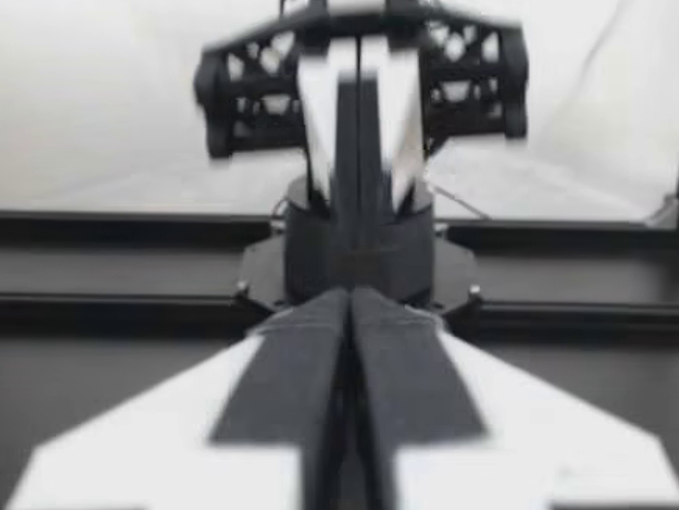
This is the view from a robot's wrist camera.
Q1. Which would the camera see as farther away: the spot at pixel (178, 356) or the spot at pixel (492, 283)?
A1. spot at pixel (492, 283)

Q2. farther from camera: the spot at pixel (671, 103) or the spot at pixel (116, 286)?
A2. spot at pixel (671, 103)

Q3. Camera-wise, the spot at pixel (97, 206) or the spot at pixel (111, 309), which is closer?
A3. spot at pixel (111, 309)

Q4. Is it more than 2m from the camera to the spot at pixel (647, 127)? (Y/N)
A4. N

